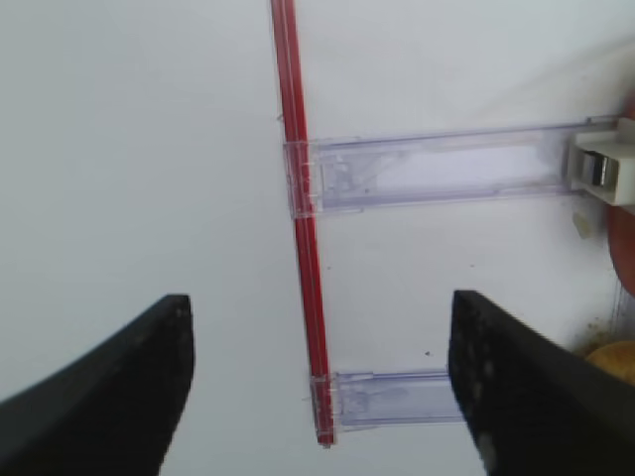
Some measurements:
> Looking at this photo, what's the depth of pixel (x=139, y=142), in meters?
About 0.241 meters.
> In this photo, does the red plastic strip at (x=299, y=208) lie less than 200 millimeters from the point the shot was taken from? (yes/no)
No.
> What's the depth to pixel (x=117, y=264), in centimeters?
About 26.7 centimeters.
